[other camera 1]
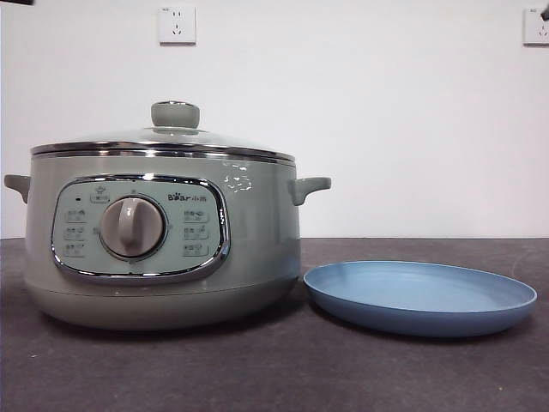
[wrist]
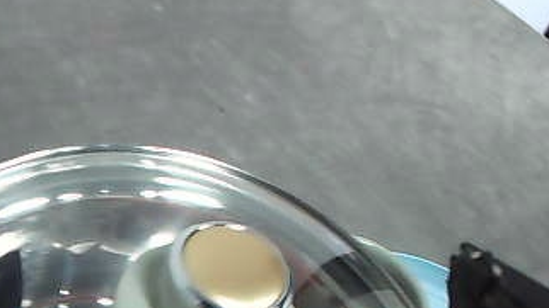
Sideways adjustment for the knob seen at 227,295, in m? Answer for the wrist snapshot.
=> Just about 0.004 m left.
